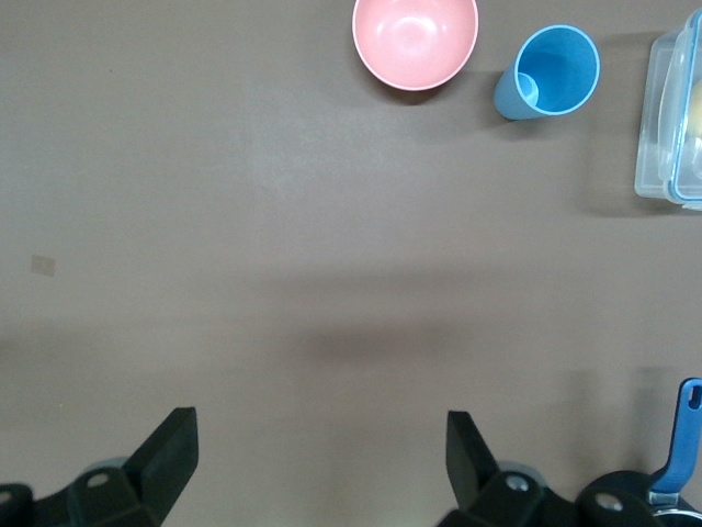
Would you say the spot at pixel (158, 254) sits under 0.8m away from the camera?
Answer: Yes.
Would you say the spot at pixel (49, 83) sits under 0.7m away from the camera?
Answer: Yes.
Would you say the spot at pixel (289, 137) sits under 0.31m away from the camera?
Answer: No.
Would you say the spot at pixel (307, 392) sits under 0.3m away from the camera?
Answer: No.
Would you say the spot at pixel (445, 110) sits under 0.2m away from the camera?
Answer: No.
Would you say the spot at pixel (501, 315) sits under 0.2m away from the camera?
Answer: No.
